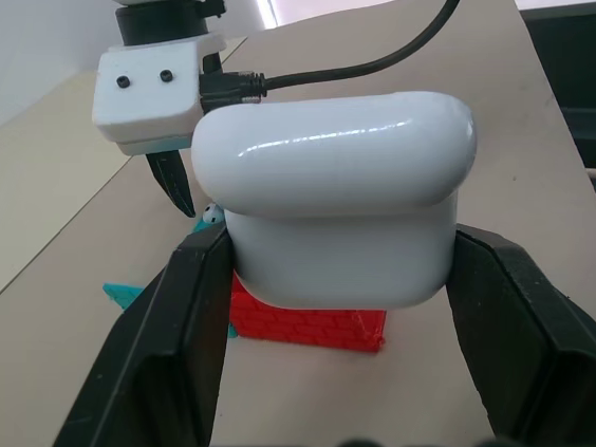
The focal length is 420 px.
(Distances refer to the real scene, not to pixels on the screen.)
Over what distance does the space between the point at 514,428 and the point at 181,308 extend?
58mm

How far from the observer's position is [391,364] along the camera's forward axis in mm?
174

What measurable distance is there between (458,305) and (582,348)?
0.031m

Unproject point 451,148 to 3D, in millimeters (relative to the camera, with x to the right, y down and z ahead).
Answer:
(26, -13, 69)

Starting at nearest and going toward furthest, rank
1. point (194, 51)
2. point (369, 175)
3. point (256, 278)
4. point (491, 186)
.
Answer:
point (369, 175) → point (256, 278) → point (194, 51) → point (491, 186)

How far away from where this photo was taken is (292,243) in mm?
88

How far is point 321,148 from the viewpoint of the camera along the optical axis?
71 mm

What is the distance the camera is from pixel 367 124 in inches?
2.80

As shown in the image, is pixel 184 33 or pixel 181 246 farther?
pixel 184 33

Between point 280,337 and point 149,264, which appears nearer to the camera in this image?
point 280,337

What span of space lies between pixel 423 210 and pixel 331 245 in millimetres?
20

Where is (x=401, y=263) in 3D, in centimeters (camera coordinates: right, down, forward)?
(2.1, 0.8, 8.7)

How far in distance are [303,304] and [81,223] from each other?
0.315 metres

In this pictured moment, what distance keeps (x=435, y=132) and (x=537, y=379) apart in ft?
0.136

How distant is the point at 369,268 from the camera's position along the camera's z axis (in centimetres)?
8.9

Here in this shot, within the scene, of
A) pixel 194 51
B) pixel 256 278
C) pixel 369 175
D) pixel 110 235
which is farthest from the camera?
pixel 110 235

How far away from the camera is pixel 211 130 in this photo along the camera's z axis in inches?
3.02

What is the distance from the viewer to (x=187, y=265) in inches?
3.08

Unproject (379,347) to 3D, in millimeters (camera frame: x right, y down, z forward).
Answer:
(35, 53, 181)

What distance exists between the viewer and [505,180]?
245mm

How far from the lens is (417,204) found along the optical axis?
2.89 inches

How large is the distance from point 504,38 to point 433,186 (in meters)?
0.418
